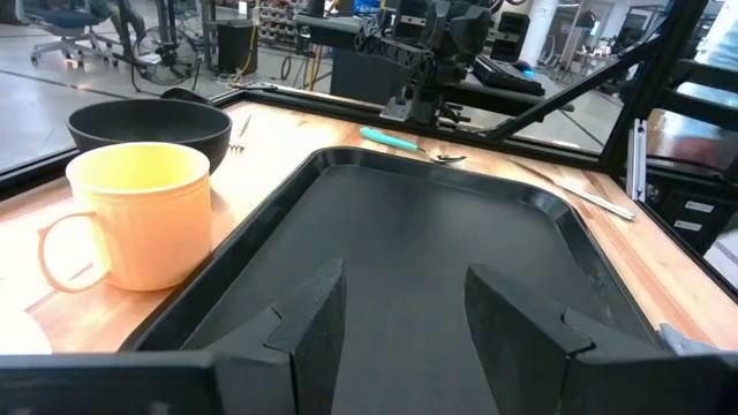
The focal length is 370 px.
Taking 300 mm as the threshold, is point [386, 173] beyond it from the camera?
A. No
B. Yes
B
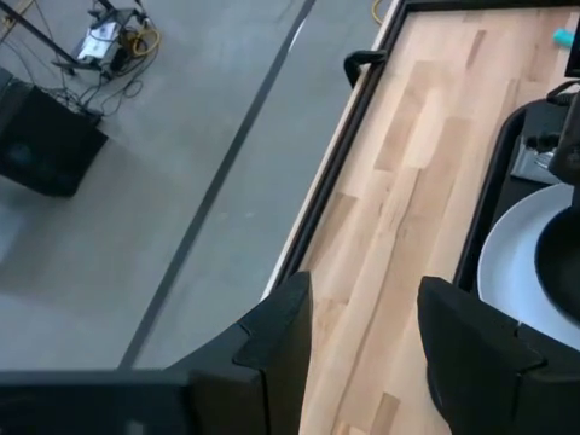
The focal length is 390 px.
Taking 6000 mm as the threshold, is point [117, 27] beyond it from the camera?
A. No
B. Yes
A
